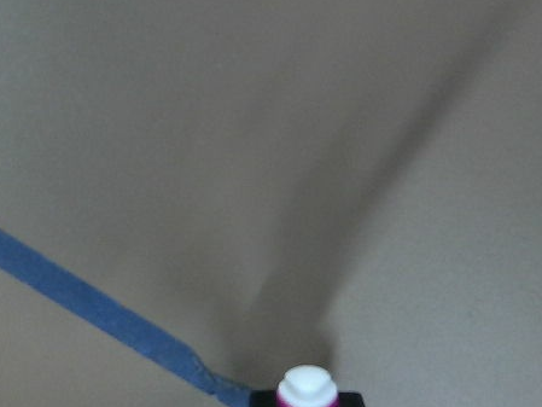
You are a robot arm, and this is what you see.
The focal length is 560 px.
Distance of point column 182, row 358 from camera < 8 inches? Yes.
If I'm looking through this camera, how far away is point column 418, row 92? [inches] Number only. 5.7
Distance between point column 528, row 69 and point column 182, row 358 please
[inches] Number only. 4.7
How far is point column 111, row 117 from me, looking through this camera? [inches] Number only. 5.7
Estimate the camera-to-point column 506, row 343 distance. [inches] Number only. 6.3
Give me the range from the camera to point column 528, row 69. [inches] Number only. 5.6
